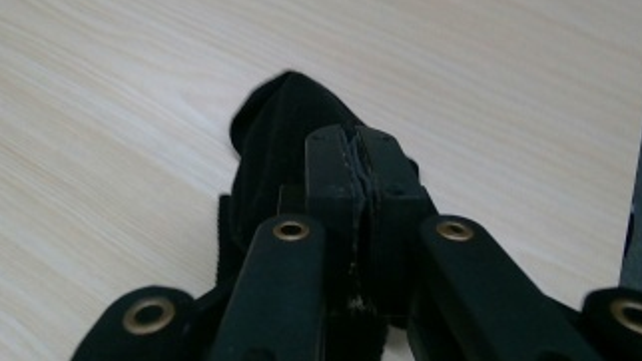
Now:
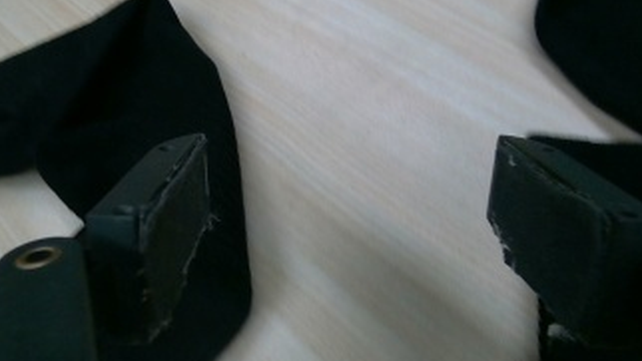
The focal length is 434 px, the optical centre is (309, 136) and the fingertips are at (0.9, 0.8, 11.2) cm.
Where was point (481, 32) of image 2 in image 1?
[205, 138]
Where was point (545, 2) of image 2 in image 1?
[236, 122]
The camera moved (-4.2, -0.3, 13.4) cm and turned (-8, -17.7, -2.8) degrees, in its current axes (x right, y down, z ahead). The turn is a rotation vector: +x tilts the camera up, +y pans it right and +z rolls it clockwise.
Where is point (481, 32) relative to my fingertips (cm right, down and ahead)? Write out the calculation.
In image 1: (205, 138)
Lens distortion: small
With the camera's turn undone = (205, 138) rotated by (8, 17.7, 2.8) degrees = (342, 76)
Disparity in x = 342 − 481 = -139 px
Pixels from centre = 342 − 309 = 33 px
Depth = (focal length × move right − pixels from centre × move ahead) ÷ disparity = (434 × (-4.2) − 33 × 13.4) ÷ (-139) = (-1822.8 − 442.2) ÷ (-139) = -2265 ÷ (-139) = 16.3 cm
Right of the camera = (x − centre x) × depth ÷ focal length = (481 − 309) × 16.3 ÷ 434 = 6.5 cm
Down from the camera = (y − centre y) × depth ÷ focal length = (32 − 136) × 16.3 ÷ 434 = -3.9 cm
Offset = (right, down, depth) − fingertips = (6.5, -3.9, 16.3) − (0.9, 0.8, 11.2) = (5.6, -4.7, 5.1) cm
Is that point where the fingertips would close? no
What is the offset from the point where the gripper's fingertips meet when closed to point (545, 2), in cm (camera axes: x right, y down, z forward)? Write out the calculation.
In image 1: (236, 122)
Lens distortion: small
With the camera's turn undone = (236, 122) rotated by (8, 17.7, 2.8) degrees = (374, 60)
Disparity in x = 374 − 545 = -171 px
Pixels from centre = 374 − 309 = 65 px
Depth = (focal length × move right − pixels from centre × move ahead) ÷ disparity = (434 × (-4.2) − 65 × 13.4) ÷ (-171) = (-1822.8 − 871) ÷ (-171) = -2693.8 ÷ (-171) = 15.8 cm
Right of the camera = (x − centre x) × depth ÷ focal length = (545 − 309) × 15.8 ÷ 434 = 8.6 cm
Down from the camera = (y − centre y) × depth ÷ focal length = (2 − 136) × 15.8 ÷ 434 = -4.9 cm
Offset = (right, down, depth) − fingertips = (8.6, -4.9, 15.8) − (0.9, 0.8, 11.2) = (7.7, -5.7, 4.6) cm
Is that point where the fingertips would close? no
